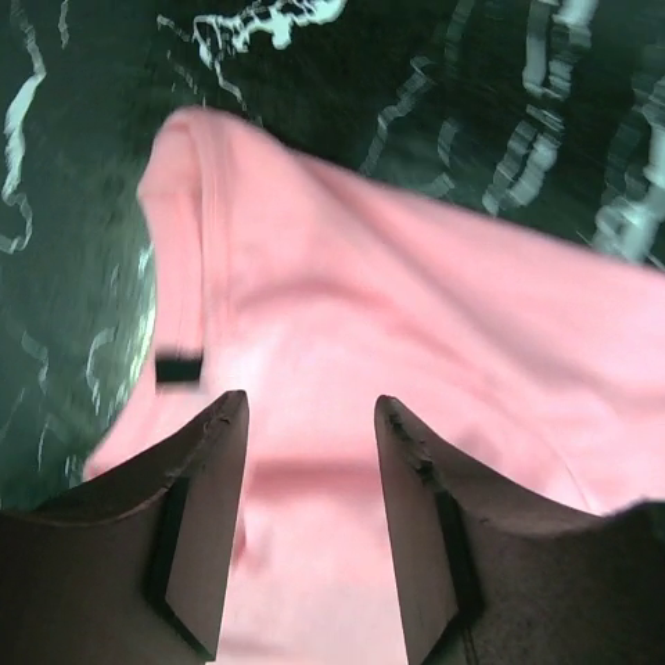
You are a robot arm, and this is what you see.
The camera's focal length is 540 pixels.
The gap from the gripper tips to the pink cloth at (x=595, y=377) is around 162 millimetres.
